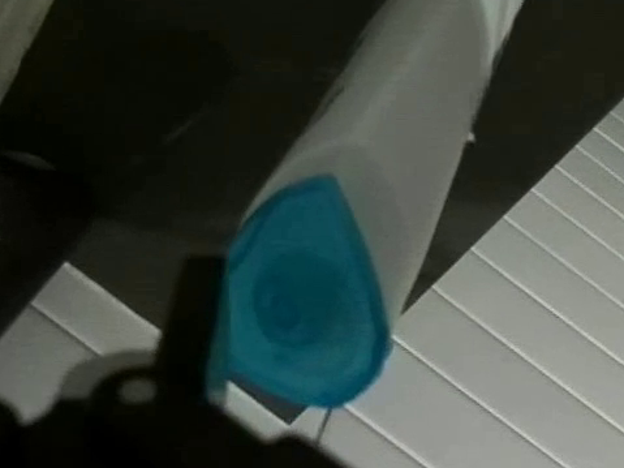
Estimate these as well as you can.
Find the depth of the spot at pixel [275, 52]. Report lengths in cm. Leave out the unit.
40.7
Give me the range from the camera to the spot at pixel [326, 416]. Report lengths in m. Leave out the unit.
0.527
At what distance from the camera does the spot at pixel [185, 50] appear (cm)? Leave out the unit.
42.0
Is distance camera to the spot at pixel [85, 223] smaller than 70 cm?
Yes.
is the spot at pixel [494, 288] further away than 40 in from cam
No.
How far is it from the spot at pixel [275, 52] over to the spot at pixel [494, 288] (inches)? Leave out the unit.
14.0
